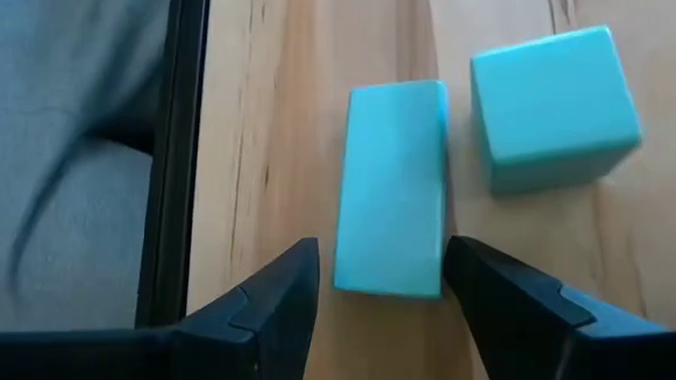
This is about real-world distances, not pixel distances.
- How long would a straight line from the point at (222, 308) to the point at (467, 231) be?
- roughly 7 cm
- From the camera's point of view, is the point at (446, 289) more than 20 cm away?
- no
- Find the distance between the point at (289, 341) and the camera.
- roughly 8 cm
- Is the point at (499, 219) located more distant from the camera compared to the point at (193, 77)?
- no
